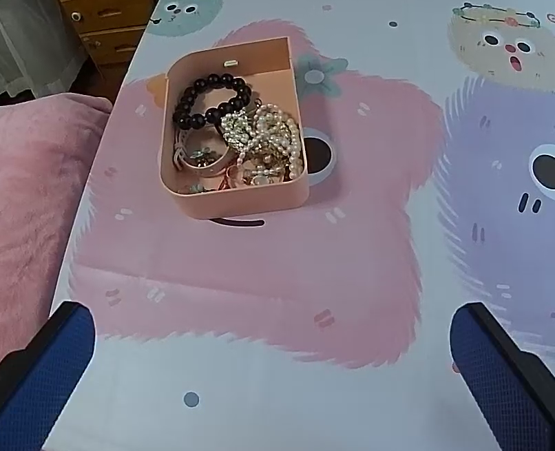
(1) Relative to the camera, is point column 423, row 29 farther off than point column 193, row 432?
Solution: yes
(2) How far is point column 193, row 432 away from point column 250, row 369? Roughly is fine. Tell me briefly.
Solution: Roughly 71 mm.
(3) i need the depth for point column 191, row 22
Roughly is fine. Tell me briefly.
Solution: Point column 191, row 22 sits about 519 mm away.
